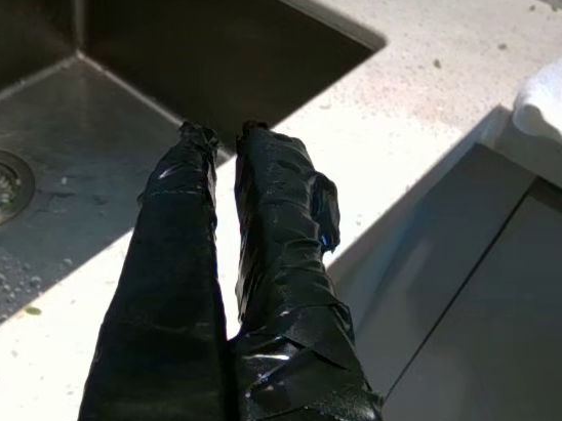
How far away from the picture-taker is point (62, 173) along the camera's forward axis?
697mm

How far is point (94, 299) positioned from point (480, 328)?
46.9cm

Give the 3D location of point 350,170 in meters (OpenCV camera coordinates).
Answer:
(0.042, -0.026, 0.464)

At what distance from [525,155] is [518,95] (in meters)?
0.05

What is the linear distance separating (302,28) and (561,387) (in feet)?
1.36

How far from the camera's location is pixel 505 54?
59.4cm

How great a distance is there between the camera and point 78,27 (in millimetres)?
805

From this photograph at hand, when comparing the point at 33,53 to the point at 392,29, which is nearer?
the point at 392,29

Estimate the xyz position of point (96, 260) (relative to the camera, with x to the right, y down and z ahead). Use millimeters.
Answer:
(-105, 29, 370)

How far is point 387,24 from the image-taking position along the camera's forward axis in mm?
598

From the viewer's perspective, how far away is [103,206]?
67.9 centimetres

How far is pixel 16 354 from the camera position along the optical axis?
12.62 inches

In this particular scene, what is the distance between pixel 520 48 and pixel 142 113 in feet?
1.31

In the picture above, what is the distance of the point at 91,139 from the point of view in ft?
2.42

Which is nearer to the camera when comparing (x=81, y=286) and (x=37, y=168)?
(x=81, y=286)

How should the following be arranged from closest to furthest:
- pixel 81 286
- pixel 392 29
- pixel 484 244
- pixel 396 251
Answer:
pixel 81 286 → pixel 392 29 → pixel 484 244 → pixel 396 251

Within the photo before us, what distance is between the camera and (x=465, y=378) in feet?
2.51

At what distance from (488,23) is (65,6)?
464mm

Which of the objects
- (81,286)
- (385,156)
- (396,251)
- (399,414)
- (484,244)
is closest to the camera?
(81,286)

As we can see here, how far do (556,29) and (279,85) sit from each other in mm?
240

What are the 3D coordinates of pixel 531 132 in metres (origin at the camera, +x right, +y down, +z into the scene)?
(0.175, -0.056, 0.528)

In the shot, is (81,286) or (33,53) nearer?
(81,286)

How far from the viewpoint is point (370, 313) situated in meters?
0.80
